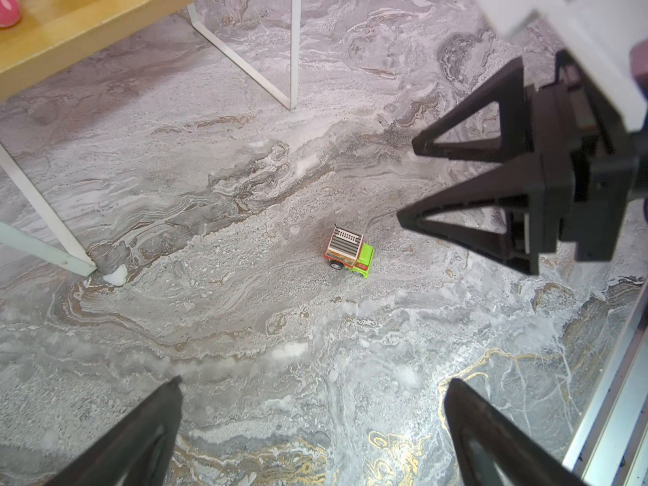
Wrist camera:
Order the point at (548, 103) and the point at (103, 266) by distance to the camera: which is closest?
the point at (548, 103)
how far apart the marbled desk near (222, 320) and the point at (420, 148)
227 mm
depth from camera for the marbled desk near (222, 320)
255 mm
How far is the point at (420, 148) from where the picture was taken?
225 mm
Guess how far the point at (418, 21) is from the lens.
449 mm
